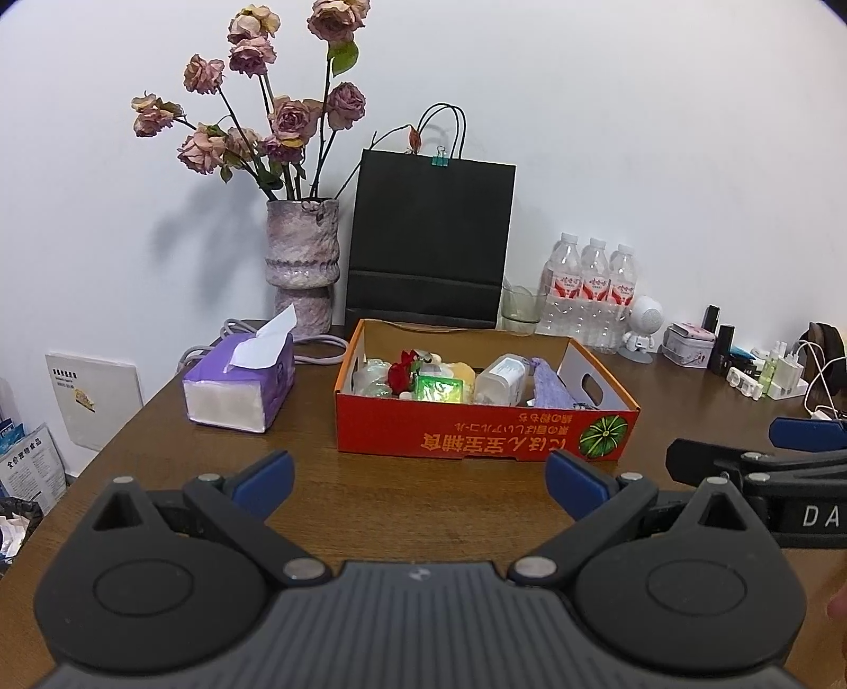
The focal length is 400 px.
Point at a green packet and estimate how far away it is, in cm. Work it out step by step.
Position in the image: (430, 388)
Opposite edges: (414, 387), (462, 390)
Size in pixels = √((462 − 414)² + (390 − 387)²) = 48 px
True size ≈ 4.8 cm
Depth = focal length × true size ÷ size in pixels = 400 × 4.8 ÷ 48 = 40.0 cm
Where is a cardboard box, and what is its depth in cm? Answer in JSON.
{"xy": [369, 424], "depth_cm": 37.2}
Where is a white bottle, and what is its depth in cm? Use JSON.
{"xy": [622, 266], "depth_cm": 68.9}
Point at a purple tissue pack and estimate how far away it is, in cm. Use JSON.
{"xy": [225, 396], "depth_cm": 38.1}
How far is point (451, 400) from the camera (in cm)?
39.4
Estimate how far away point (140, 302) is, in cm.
74.3
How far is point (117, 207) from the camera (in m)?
0.655
